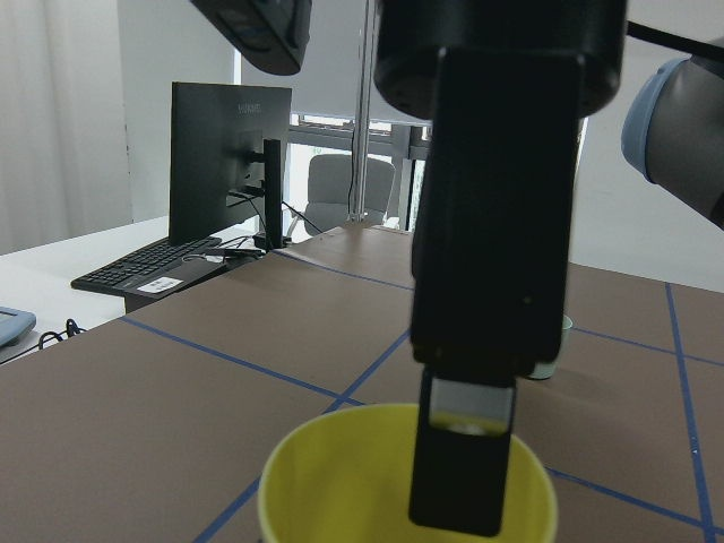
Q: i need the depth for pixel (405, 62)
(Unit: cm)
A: Depth: 14.9 cm.
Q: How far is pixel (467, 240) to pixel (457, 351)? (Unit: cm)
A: I'd say 2.2 cm.
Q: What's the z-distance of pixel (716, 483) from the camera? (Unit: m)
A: Looks like 0.563 m.
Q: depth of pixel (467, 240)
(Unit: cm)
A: Close to 10.2 cm.
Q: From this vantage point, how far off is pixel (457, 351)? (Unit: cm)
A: 10.6 cm or so.
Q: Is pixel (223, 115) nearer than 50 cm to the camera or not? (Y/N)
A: N.
